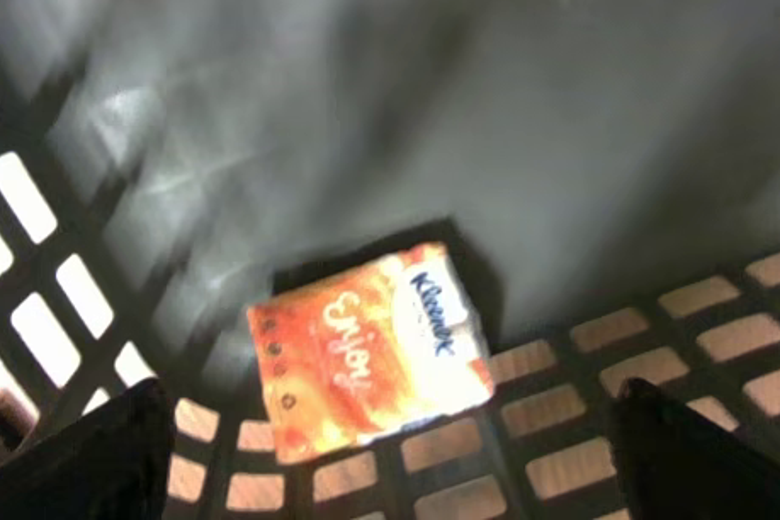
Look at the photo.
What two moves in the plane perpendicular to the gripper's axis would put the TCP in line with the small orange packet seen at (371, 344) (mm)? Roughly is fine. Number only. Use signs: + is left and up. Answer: (5, -48)
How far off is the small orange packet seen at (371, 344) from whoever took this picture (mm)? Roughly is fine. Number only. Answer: 185
